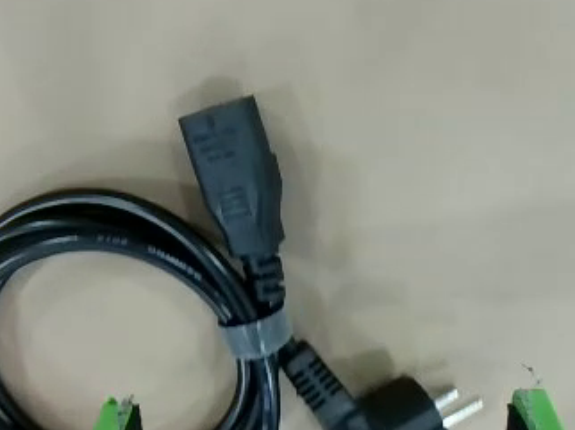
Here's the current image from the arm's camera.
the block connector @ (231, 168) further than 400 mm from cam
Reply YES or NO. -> NO.
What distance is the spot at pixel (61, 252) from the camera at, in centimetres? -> The camera is 18.9 cm from the spot at pixel (61, 252).
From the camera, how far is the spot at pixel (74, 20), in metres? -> Roughly 0.183 m from the viewpoint.
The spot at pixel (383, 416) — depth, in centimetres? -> Depth: 20.1 cm.
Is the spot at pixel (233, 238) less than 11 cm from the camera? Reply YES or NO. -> NO.
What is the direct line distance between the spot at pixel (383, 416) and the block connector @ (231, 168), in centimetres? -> The distance is about 9.3 cm.
